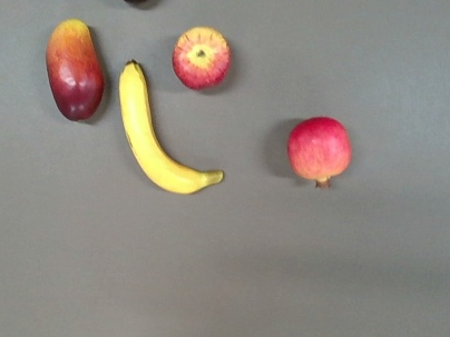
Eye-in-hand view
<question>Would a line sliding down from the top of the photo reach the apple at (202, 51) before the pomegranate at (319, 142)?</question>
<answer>Yes</answer>
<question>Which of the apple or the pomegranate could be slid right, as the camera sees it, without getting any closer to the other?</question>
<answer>The pomegranate</answer>
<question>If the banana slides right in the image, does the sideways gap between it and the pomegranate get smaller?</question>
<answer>Yes</answer>
